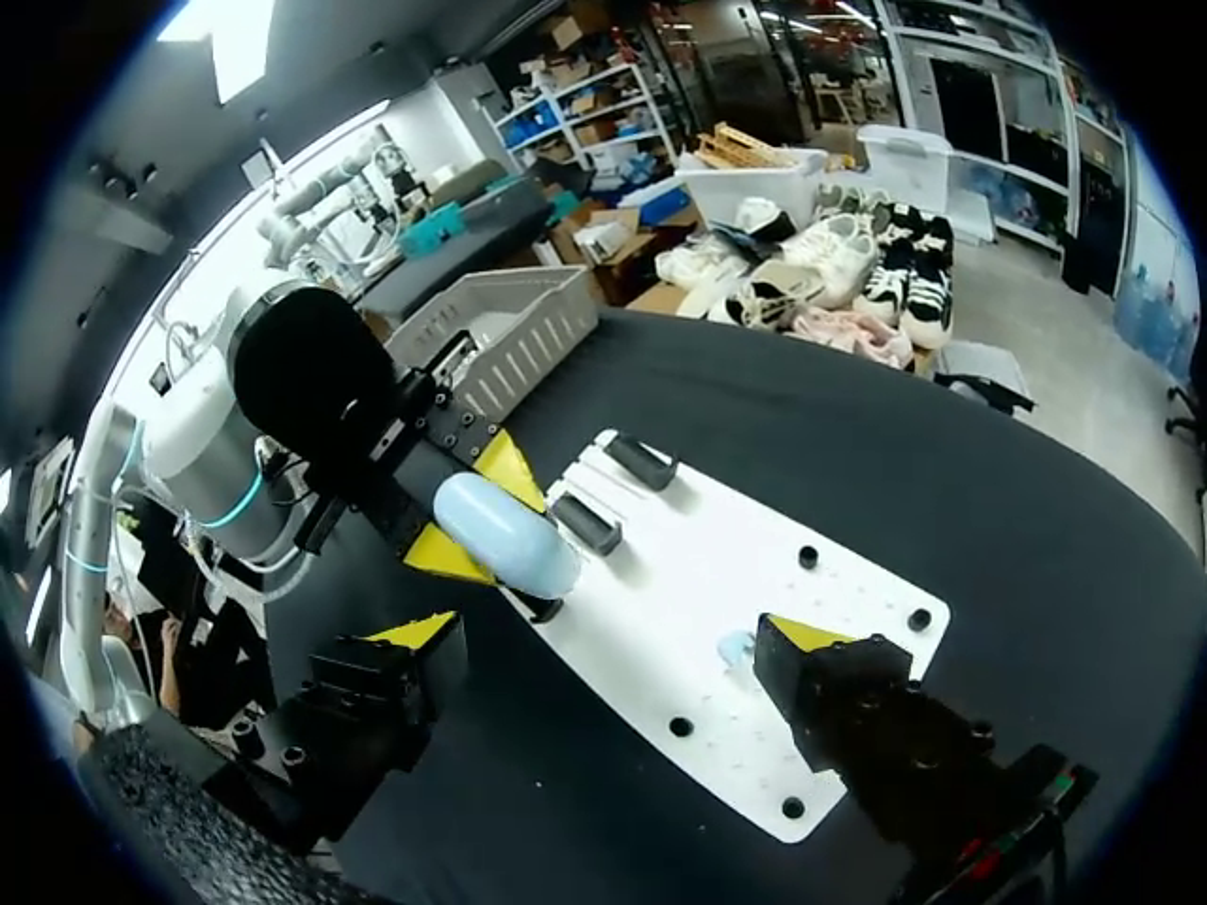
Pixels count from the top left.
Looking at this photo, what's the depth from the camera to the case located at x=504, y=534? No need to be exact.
12 centimetres.

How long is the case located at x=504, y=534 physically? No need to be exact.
6 centimetres.

